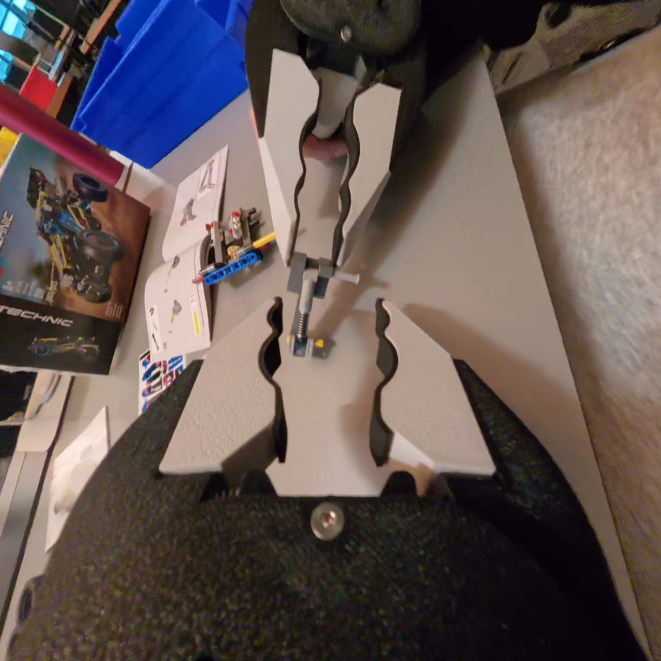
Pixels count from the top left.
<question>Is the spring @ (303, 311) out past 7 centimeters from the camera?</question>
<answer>Yes.</answer>
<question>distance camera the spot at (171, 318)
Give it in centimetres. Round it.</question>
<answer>29 centimeters.</answer>
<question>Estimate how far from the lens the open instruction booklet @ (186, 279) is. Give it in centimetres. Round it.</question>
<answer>28 centimeters.</answer>
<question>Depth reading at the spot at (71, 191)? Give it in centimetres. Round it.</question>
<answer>34 centimeters.</answer>
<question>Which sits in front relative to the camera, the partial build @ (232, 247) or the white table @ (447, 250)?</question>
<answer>The white table.</answer>
